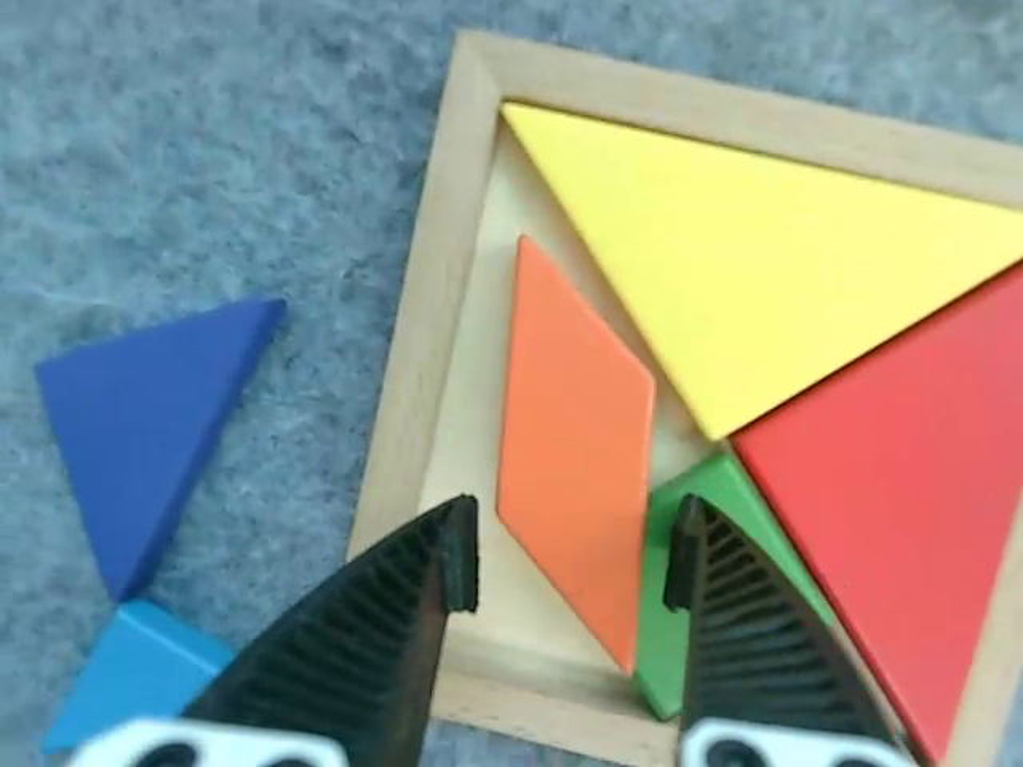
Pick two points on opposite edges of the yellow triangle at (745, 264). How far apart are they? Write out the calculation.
Actual size ≈ 4.9 cm
Opposite edges: (709, 436), (768, 156)
Size in the image = √((768 - 709)² + (436 - 156)²) = 286 px
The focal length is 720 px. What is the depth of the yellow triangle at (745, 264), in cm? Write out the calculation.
Depth = focal length × actual size / size in the image = 720 × 4.9 / 286 = 12.3 cm
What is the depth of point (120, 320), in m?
0.14
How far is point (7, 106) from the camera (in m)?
0.14
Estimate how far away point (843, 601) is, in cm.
12.6
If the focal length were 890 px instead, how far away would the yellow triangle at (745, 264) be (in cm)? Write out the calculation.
Depth = focal length × actual size / size in the image = 890 × 4.9 / 286 = 15.2 cm
